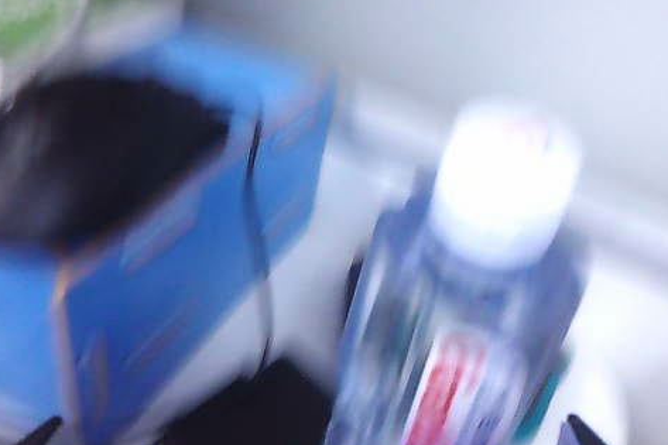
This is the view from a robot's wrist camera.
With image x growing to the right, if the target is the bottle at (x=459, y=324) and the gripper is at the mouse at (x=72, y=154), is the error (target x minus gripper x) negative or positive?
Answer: positive
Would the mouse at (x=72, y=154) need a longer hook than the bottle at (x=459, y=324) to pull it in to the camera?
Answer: yes
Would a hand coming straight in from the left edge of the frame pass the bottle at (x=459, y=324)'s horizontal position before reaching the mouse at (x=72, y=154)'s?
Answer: no
